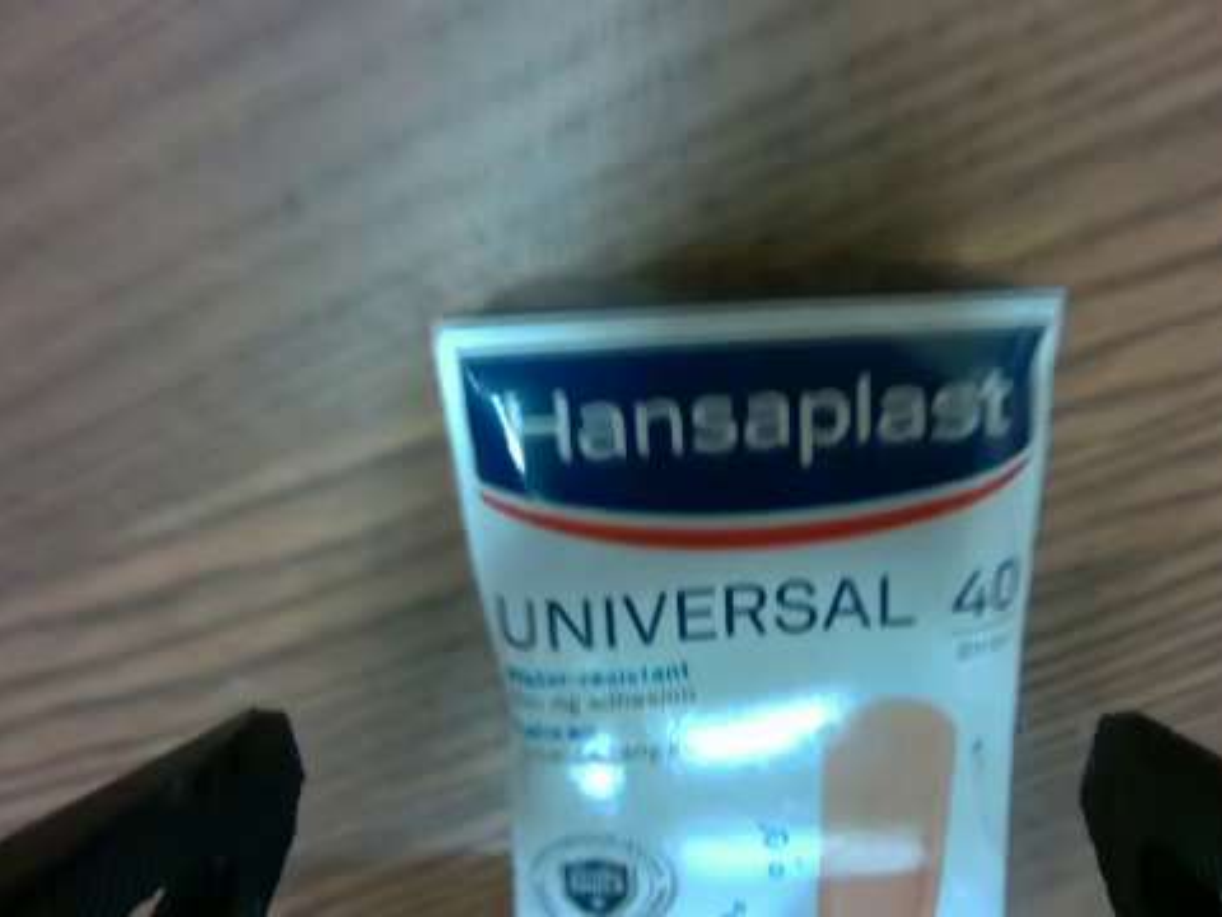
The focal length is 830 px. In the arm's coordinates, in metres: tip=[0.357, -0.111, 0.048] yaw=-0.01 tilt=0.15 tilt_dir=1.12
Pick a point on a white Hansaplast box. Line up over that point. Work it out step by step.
White Hansaplast box: pixel (749, 587)
Going straight down, the gripper lands at: (671, 680)
Gap right in the picture ≈ 0.010 m
Gap up in the picture ≈ 0.013 m
Picture right, in the arm's axes = (cos(yaw), sin(yaw)) = (cos(-0.01), sin(-0.01)) = (1.000, -0.010)
Picture up, in the arm's axes = (-sin(yaw), cos(yaw)) = (0.010, 1.000)
Move = gap right × picture right + gap up × picture up = 0.010 × (1.000, -0.010) + 0.013 × (0.010, 1.000) = (0.010, 0.013) m
Goal = tip + move = (0.357, -0.111) + (0.010, 0.013) = (0.367, -0.098) m
Length of the move = √(0.010² + 0.013²) = 0.016 m
Lined up before moving (within 0.02 m)? 0.016 < 0.02, so yes
